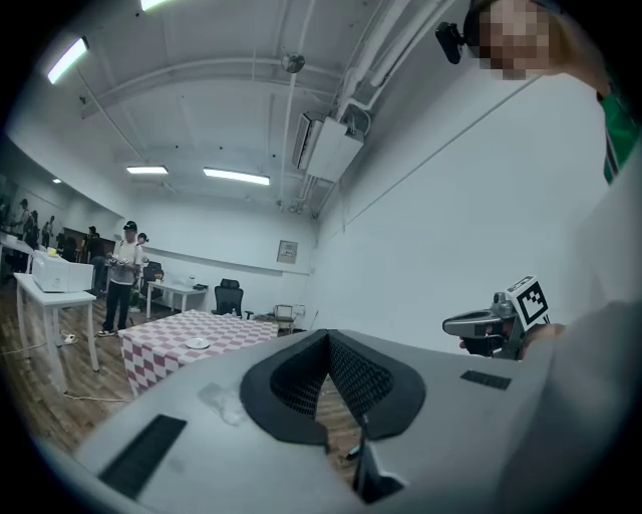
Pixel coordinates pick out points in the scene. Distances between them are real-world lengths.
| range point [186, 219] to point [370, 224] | 14 ft |
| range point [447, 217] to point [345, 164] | 5 ft |
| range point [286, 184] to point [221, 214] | 6 ft |
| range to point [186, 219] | 10 ft |
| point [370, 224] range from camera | 5 ft |
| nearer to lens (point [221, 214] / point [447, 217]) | point [447, 217] |
